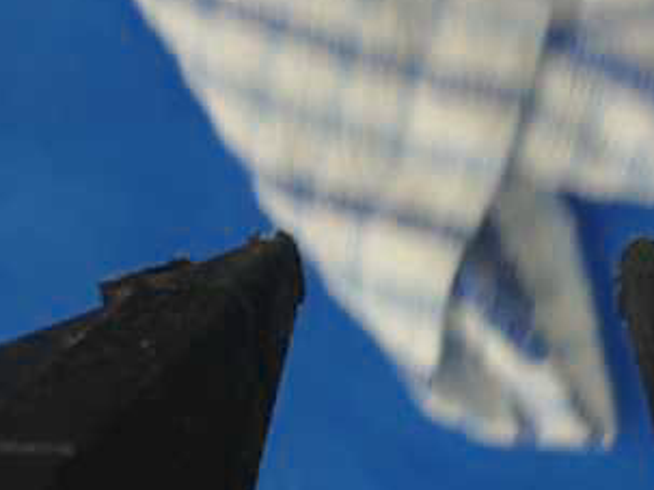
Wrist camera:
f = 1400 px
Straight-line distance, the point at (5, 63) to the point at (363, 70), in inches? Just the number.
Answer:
2.8
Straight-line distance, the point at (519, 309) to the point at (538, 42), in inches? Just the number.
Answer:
2.0
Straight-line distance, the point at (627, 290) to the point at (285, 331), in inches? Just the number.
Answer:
1.5
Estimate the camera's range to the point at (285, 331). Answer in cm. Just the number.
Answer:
15.4
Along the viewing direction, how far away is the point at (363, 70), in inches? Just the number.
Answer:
10.3
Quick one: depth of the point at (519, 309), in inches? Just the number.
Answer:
10.2
